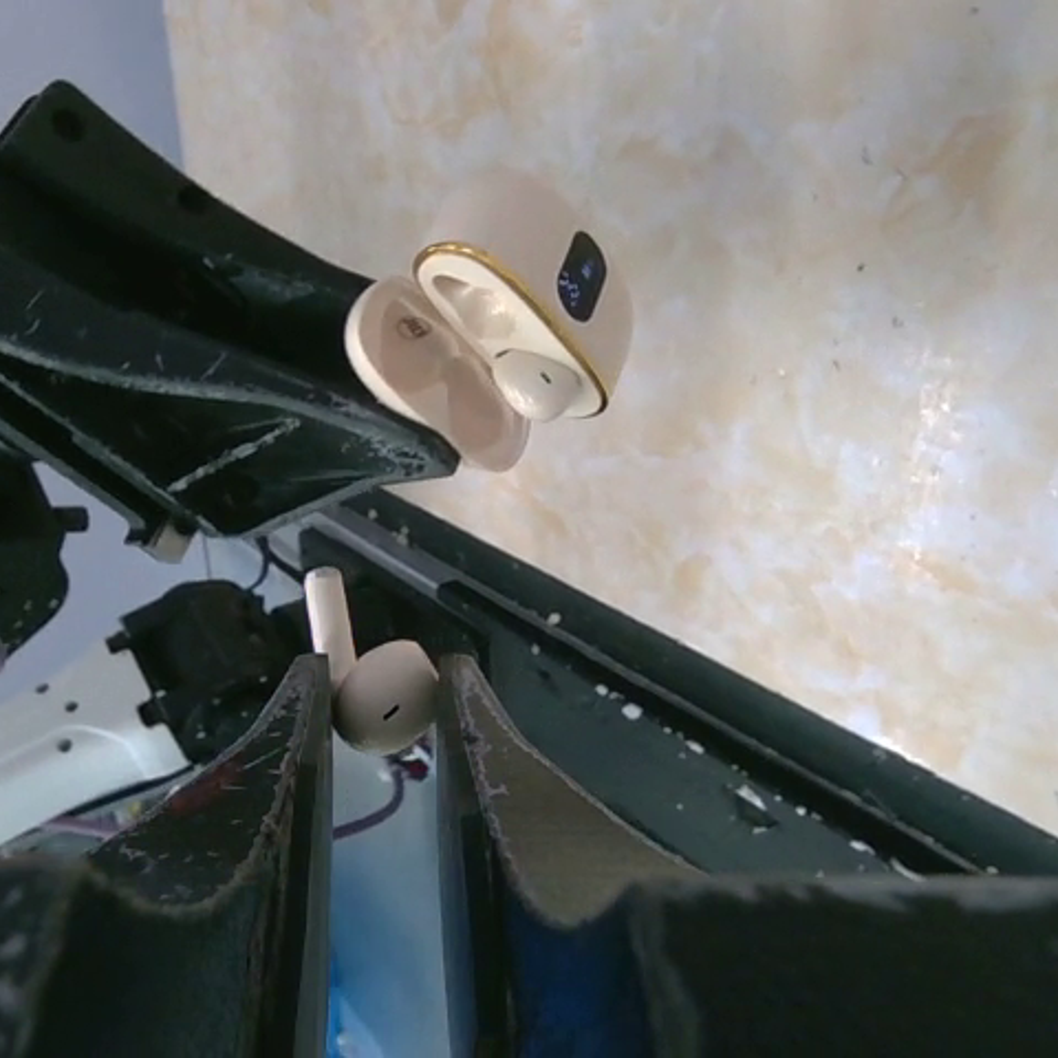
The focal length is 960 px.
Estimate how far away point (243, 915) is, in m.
0.049
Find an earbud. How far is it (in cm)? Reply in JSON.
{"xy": [538, 384], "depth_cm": 19.2}
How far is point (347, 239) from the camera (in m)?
0.506
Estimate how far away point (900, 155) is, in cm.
25.2
